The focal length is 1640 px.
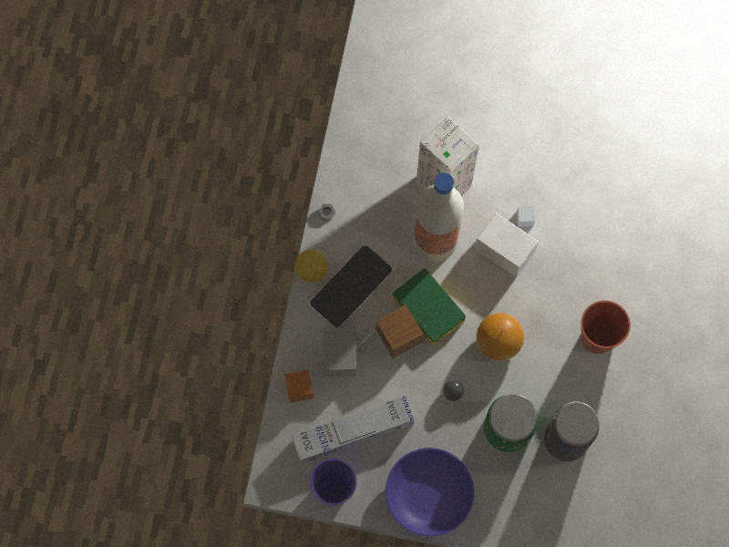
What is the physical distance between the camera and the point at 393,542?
10.880 ft

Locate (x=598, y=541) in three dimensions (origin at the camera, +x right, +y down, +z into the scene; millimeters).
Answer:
(384, 440, 2688)

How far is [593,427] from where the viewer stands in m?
2.599

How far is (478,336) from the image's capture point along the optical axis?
2732mm

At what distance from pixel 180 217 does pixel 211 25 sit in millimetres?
455

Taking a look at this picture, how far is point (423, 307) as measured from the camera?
2.770 meters

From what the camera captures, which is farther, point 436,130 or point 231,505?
point 231,505

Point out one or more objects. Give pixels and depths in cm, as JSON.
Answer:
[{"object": "block", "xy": [399, 331], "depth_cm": 272.9}]

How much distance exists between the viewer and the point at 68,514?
3.330m

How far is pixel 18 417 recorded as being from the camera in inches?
133.36

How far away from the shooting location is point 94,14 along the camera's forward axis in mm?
3648

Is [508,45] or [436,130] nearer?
[436,130]

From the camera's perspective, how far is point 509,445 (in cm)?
266.5

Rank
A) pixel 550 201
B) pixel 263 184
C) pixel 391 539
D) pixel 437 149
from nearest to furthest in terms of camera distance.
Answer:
1. pixel 437 149
2. pixel 550 201
3. pixel 391 539
4. pixel 263 184

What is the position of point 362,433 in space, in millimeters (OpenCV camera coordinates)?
(-4, 264, 2700)

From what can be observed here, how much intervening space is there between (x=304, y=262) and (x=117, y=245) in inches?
33.29

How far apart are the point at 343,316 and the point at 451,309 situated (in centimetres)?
18.4

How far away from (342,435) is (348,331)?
0.575 feet
